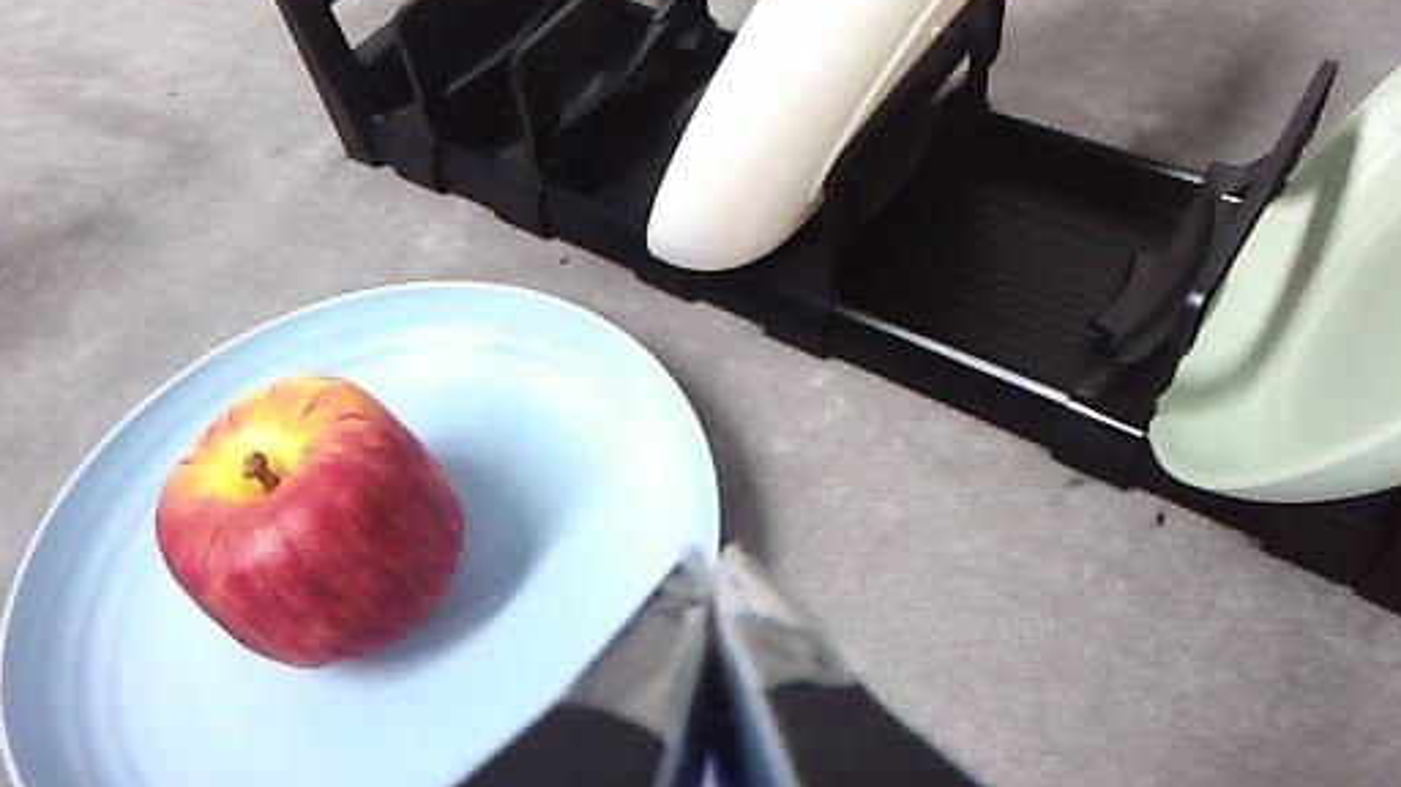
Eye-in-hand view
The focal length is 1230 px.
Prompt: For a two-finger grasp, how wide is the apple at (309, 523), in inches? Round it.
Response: approx. 3 inches

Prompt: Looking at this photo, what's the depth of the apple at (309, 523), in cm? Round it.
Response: approx. 29 centimetres

